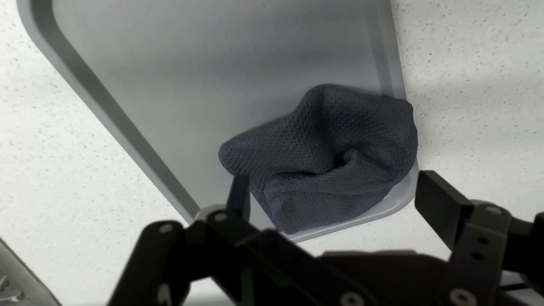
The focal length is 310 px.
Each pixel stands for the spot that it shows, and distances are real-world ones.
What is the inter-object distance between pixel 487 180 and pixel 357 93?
9.07 inches

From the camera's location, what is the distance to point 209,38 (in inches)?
11.37

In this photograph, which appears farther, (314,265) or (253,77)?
(253,77)

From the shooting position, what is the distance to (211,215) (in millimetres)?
116

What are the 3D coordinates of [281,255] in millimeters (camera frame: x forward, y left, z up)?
(89, -2, -29)

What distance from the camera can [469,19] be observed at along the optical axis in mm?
286

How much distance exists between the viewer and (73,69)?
28.8 cm

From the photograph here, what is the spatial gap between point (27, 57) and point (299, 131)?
269mm

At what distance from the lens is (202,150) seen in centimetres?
36.2

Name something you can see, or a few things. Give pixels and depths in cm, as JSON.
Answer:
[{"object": "towel", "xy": [323, 145], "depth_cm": 34.0}]

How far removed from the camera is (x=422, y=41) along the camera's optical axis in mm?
297

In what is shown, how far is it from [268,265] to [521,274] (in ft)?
0.331

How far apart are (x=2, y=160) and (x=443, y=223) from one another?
45.4 centimetres

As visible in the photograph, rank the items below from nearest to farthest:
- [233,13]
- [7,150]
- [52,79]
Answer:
1. [233,13]
2. [52,79]
3. [7,150]

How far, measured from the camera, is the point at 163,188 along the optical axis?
37.4cm

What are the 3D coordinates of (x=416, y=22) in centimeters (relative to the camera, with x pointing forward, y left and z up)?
(28.6, -13.0, 12.1)

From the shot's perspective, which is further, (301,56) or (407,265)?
(301,56)

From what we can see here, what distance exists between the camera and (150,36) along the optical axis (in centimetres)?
28.6
